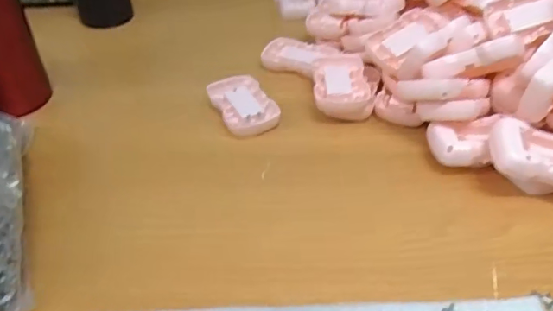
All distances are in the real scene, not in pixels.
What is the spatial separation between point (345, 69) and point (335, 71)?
1.1 centimetres

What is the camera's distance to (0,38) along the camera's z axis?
1.660ft

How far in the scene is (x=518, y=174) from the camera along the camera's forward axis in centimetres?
40.0

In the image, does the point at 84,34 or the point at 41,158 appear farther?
the point at 84,34

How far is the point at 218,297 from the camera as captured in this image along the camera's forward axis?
36.5 centimetres

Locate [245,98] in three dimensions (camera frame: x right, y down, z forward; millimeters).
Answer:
(-32, -60, 528)

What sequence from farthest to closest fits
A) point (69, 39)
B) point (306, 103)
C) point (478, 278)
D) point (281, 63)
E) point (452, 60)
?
point (69, 39) > point (281, 63) > point (306, 103) > point (452, 60) > point (478, 278)

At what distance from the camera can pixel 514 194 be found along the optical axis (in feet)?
1.425

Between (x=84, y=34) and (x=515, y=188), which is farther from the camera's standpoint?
(x=84, y=34)

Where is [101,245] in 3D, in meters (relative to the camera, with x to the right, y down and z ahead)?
(-0.137, 0.071, 0.392)

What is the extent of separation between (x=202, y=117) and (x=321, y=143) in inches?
5.05

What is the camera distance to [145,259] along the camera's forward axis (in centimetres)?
39.1

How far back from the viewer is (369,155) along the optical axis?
47.7cm

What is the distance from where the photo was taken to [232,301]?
1.191 ft

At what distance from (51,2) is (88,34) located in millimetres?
91

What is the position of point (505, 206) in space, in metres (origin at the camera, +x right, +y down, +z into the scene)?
(0.193, 0.043, 0.421)

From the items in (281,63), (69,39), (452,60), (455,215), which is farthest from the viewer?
(69,39)

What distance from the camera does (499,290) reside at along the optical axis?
1.187 feet

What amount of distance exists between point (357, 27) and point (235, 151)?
0.752 ft

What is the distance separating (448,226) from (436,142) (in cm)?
8.0

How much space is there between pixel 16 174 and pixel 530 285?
1.351 ft

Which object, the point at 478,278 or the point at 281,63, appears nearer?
the point at 478,278

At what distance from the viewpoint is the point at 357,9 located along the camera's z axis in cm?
61.1
